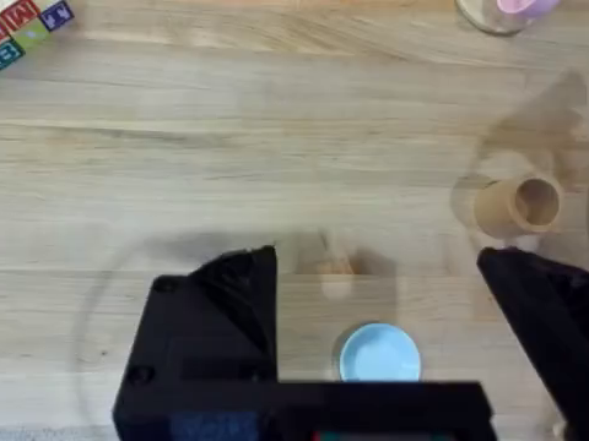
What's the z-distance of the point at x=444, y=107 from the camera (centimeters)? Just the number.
49

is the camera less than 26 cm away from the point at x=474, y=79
No.

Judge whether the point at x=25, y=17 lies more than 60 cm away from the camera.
No.

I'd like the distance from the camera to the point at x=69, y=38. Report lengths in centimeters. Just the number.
44

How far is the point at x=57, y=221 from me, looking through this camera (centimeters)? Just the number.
41

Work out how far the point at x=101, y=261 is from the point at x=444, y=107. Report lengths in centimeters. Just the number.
39

